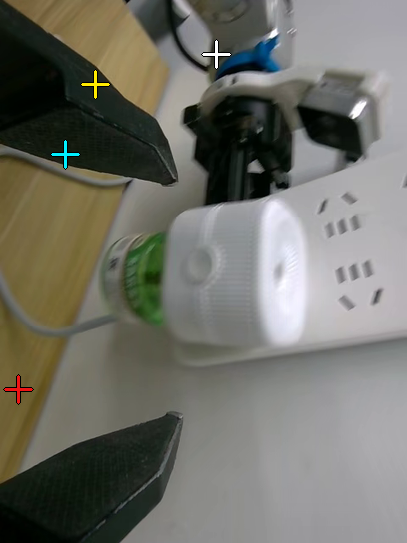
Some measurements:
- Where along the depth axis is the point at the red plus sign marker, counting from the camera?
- 292 mm
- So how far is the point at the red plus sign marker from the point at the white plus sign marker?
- 321 mm
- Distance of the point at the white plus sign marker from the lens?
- 234 mm
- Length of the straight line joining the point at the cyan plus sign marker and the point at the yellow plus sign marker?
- 21 mm
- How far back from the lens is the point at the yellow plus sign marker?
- 62 mm
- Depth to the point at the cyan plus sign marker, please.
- 77 mm
